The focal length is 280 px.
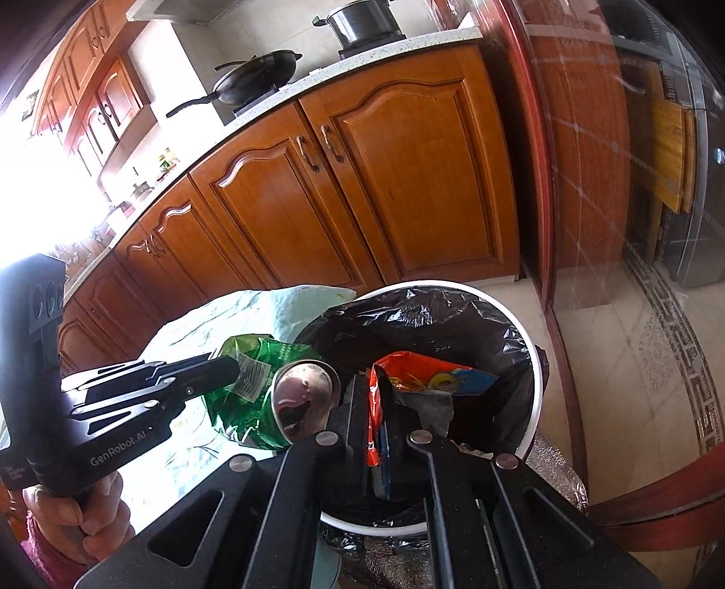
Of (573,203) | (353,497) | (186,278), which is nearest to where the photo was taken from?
(353,497)

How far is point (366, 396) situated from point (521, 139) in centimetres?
74.6

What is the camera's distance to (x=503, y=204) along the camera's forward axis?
64.7cm

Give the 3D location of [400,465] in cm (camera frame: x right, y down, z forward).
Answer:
(1.0, 4.5, 7.3)

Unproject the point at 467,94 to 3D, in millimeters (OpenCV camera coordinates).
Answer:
(224, -491, 459)

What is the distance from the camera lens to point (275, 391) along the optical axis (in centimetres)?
13.0

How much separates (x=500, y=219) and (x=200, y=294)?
49.72 inches

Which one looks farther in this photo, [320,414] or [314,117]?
[314,117]

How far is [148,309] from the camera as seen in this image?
4.103ft

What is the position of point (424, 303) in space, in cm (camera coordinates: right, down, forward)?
(4.6, -0.6, 22.6)

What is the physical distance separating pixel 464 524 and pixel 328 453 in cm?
4.4

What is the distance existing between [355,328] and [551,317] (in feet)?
2.181

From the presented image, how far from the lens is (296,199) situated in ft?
2.440

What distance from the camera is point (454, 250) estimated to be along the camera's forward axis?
0.793m

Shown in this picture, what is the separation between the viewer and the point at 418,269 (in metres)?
0.870

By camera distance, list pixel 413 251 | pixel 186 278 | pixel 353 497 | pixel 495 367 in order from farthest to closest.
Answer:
1. pixel 186 278
2. pixel 413 251
3. pixel 495 367
4. pixel 353 497

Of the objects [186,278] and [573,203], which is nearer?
[573,203]

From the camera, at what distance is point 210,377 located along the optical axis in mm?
139

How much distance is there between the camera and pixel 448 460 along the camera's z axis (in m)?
0.069

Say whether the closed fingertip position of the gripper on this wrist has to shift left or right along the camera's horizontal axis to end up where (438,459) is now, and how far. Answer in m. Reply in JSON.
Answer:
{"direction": "right", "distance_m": 0.019}

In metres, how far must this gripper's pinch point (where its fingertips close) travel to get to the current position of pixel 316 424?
0.038

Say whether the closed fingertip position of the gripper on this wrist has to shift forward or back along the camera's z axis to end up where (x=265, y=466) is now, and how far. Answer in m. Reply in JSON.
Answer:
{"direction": "back", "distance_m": 0.057}

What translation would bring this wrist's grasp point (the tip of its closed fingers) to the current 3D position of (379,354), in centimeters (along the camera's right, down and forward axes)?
(0.9, 0.5, 13.5)

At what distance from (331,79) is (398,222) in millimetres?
437

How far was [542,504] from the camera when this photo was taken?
4.8cm

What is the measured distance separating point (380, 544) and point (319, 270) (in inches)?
34.22

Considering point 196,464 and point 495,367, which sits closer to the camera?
point 495,367
